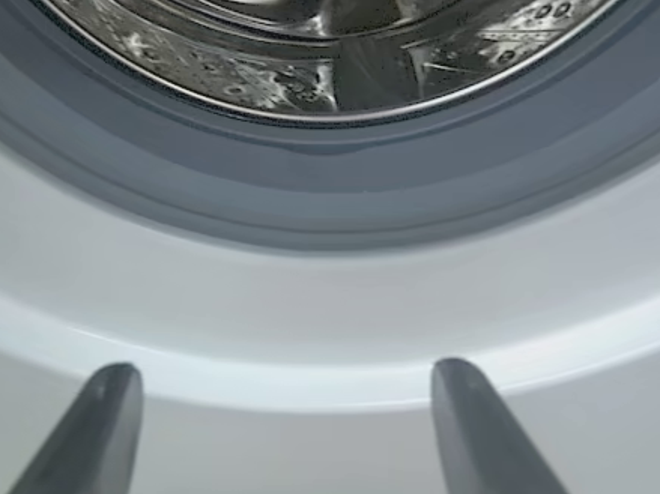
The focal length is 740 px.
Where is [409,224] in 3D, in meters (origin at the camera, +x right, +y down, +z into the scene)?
(0.031, -0.008, 0.297)

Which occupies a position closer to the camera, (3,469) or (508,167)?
(508,167)

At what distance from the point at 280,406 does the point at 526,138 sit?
0.521ft

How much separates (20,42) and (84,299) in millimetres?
107

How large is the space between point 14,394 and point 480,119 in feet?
0.786

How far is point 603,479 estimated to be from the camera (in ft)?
1.265

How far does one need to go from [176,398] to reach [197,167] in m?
0.113

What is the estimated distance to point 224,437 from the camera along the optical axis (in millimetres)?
354

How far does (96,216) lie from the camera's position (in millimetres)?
292

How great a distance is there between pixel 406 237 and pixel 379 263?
0.018 meters

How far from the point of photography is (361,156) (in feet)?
1.049

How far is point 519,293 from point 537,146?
7.1cm

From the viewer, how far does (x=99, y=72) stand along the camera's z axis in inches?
12.69

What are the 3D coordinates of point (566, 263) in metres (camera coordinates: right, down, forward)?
(0.098, 0.008, 0.314)

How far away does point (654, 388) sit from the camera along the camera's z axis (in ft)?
1.101

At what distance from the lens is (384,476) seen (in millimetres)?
379

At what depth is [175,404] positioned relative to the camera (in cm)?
33.5

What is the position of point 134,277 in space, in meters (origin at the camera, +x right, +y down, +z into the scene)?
(-0.084, 0.013, 0.313)

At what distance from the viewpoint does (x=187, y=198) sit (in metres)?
0.288
